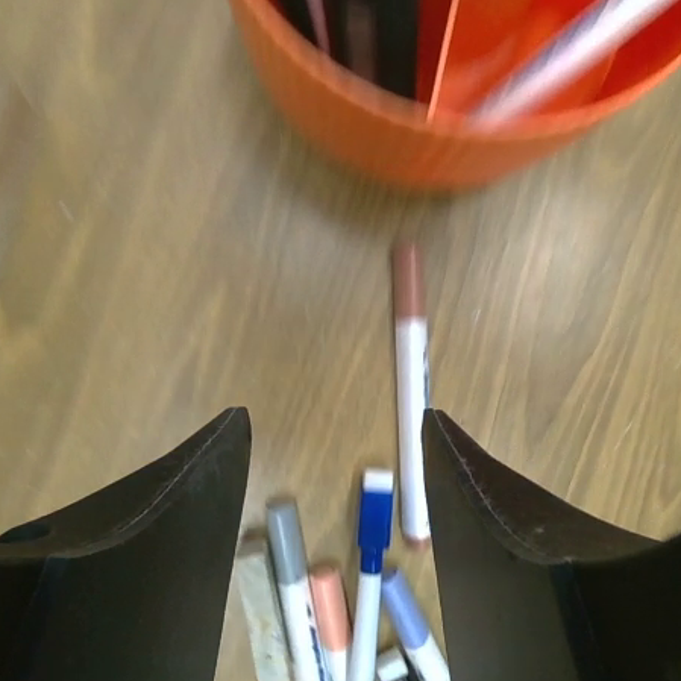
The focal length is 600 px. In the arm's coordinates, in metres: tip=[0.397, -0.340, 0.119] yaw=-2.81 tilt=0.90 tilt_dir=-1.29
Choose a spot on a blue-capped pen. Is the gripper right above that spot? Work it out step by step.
Blue-capped pen: pixel (378, 483)
Where the gripper would land: (331, 399)
Gap right in the picture ≈ 0.018 m
Gap up in the picture ≈ -0.034 m
Picture right, in the arm's axes = (cos(yaw), sin(yaw)) = (cos(-2.81), sin(-2.81)) = (-0.946, -0.326)
Picture up, in the arm's axes = (-sin(yaw), cos(yaw)) = (0.326, -0.946)
Move = gap right × picture right + gap up × picture up = 0.018 × (-0.946, -0.326) + (-0.034) × (0.326, -0.946) = (-0.028, 0.026) m
Goal = tip + move = (0.397, -0.340) + (-0.028, 0.026) = (0.369, -0.314) m
Length of the move = √((-0.028)² + 0.026²) = 0.038 m
Lined up (within 0.02 m)? 0.038 ≥ 0.02, so no
